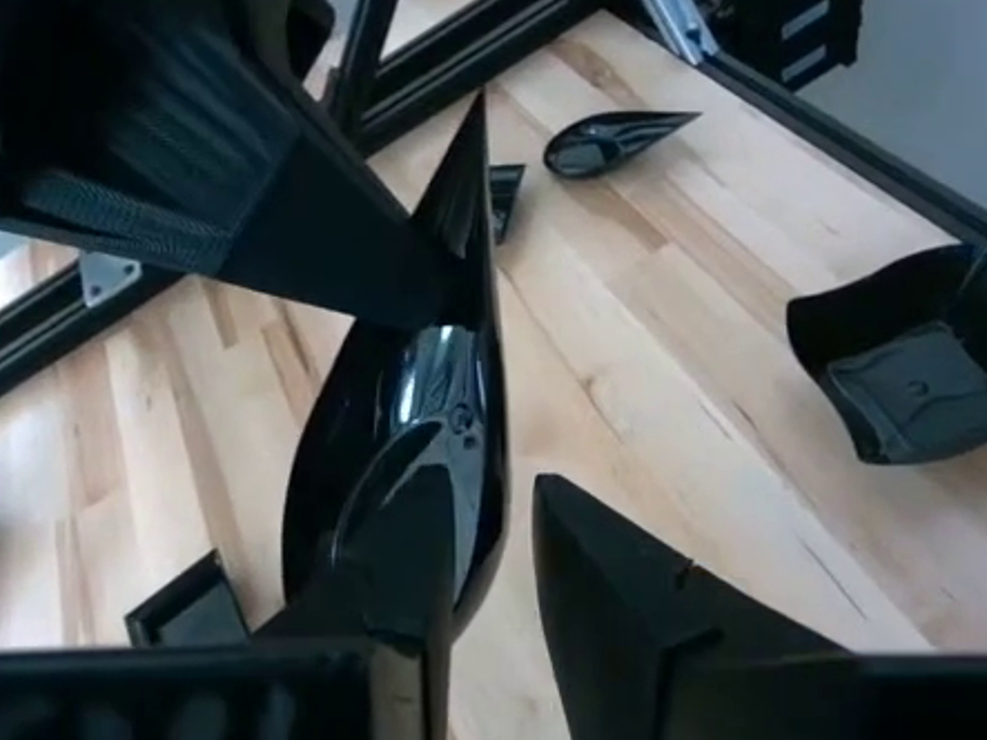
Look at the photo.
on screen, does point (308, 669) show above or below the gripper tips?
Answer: below
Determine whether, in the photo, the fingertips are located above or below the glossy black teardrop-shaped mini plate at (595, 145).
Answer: below
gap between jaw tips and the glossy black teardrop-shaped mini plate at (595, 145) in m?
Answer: 0.384
